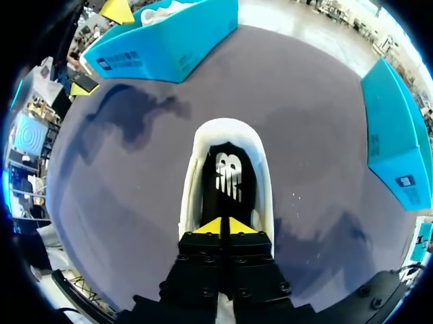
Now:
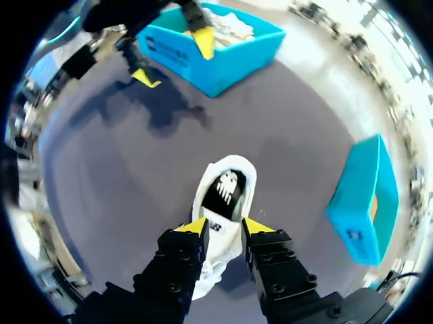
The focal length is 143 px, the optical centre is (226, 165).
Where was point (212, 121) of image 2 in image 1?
[190, 107]
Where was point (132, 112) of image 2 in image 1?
[105, 137]
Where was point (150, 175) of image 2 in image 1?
[140, 198]
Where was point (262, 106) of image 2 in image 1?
[245, 69]
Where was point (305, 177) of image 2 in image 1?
[331, 133]
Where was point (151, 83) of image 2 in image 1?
[91, 91]
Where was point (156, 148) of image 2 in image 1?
[137, 165]
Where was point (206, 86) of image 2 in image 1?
[169, 72]
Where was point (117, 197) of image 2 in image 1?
[118, 234]
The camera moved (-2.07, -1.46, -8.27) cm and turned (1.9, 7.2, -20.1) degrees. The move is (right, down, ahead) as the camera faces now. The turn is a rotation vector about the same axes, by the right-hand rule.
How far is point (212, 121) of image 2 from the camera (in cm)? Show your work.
Match in image 1: (190, 107)
Lens distortion: too large to triangulate
Depth ~ 29.9 cm
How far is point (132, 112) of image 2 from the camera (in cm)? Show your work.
Match in image 1: (105, 137)
Lens distortion: too large to triangulate
Depth ~ 27.7 cm
